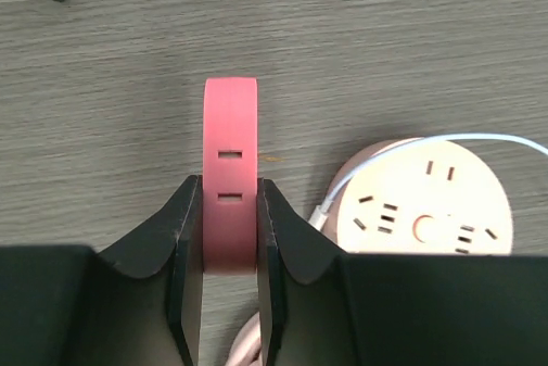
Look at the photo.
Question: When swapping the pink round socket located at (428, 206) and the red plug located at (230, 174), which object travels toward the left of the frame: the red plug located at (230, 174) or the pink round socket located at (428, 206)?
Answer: The pink round socket.

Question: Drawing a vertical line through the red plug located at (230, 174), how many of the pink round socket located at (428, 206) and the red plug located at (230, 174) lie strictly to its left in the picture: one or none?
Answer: None.

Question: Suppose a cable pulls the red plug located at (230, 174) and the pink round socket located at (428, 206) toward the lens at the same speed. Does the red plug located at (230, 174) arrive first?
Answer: Yes.

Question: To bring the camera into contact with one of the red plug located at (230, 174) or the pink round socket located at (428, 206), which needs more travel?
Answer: The pink round socket.

